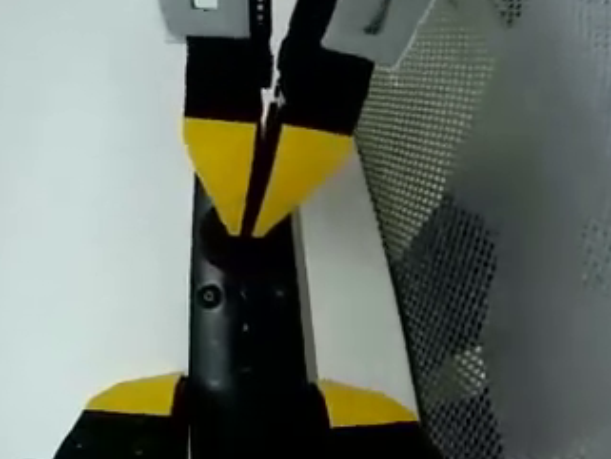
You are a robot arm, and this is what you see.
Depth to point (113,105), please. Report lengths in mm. 192 millimeters
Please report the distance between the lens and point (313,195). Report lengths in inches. 7.2 inches
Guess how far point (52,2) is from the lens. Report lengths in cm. 23.6 centimeters
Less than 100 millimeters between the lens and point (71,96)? nope
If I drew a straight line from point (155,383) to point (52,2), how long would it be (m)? 0.306 meters
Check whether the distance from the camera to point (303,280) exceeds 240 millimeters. nope
